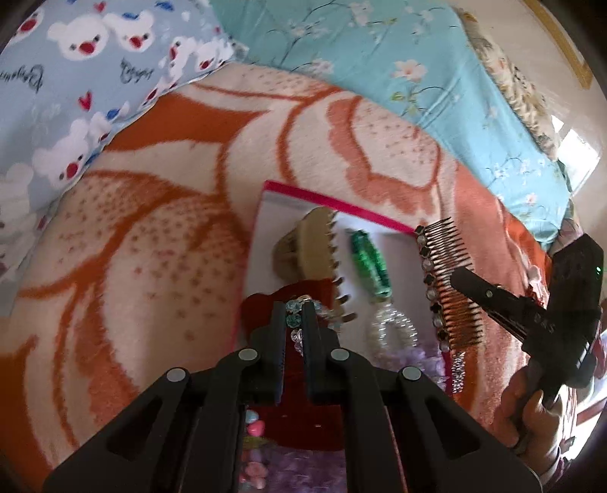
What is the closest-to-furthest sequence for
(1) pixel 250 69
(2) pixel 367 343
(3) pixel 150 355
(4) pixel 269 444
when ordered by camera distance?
(4) pixel 269 444
(3) pixel 150 355
(2) pixel 367 343
(1) pixel 250 69

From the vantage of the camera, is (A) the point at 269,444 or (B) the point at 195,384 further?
(A) the point at 269,444

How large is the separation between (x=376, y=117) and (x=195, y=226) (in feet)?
1.181

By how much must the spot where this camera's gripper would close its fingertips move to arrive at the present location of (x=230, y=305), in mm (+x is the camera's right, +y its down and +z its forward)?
(-47, 9, 43)

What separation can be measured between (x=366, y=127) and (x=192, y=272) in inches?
14.39

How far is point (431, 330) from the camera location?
8.30 inches

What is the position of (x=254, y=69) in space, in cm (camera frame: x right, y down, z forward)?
(-7.0, -32.9, 33.5)

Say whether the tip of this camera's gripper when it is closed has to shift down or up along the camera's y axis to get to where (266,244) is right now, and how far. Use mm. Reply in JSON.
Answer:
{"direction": "up", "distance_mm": 38}

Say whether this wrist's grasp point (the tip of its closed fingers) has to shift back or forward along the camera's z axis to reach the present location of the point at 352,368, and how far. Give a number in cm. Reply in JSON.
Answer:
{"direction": "back", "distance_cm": 6.4}

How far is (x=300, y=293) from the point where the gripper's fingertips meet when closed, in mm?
41

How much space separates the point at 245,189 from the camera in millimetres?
242

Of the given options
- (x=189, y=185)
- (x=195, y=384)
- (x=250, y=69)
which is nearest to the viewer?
(x=195, y=384)

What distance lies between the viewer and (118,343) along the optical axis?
0.122 m

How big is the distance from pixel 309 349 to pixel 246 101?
359mm

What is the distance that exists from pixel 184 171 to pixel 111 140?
0.126 m

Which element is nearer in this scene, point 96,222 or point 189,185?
point 96,222

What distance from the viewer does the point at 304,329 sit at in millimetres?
93

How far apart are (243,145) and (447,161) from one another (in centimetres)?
39.3

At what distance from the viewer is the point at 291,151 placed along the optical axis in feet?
0.963

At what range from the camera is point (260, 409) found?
121 mm

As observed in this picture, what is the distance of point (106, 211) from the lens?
0.168 meters

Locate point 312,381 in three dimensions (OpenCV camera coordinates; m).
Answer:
(0.006, 0.042, 0.066)

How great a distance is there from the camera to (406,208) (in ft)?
1.065

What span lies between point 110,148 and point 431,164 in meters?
0.530

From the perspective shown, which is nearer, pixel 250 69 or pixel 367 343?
pixel 367 343

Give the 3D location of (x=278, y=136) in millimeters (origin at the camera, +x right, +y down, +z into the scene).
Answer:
(-19, -155, 297)

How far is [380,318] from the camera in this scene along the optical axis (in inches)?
7.75
